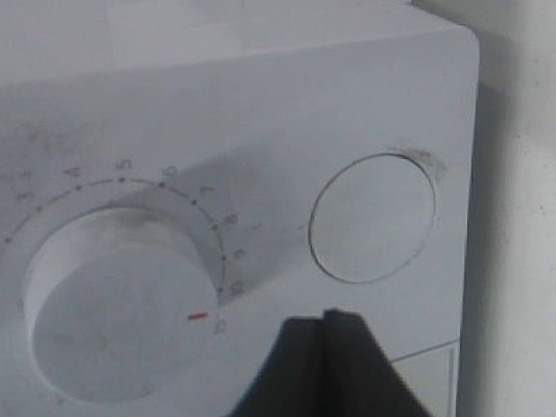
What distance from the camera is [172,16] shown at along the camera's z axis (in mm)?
181

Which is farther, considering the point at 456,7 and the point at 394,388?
the point at 456,7

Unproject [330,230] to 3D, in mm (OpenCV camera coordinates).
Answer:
(13, 5, 171)

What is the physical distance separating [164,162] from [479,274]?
0.12 metres

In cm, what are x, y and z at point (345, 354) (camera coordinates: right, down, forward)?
(1.0, 2.1, 10.0)

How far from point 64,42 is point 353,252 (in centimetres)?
8.4

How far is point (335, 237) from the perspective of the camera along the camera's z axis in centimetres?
17.2

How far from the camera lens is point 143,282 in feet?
0.46

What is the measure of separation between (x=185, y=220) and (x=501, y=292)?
10.4 cm

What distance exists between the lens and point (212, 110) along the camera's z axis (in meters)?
0.15

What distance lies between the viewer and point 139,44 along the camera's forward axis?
0.511 ft

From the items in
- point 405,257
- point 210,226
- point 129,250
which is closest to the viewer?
point 129,250

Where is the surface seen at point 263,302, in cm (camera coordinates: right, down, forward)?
(-0.4, 2.3, 17.3)

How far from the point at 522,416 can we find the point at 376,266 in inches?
2.92

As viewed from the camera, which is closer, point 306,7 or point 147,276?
point 147,276

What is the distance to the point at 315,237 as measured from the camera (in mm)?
170

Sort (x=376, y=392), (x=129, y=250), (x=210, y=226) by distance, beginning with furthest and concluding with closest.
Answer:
(x=210, y=226) > (x=129, y=250) > (x=376, y=392)

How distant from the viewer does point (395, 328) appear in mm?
193

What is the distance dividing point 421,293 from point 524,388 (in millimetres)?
48

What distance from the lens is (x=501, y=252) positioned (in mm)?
204

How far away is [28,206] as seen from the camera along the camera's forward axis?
0.14 metres

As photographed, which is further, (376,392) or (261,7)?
(261,7)
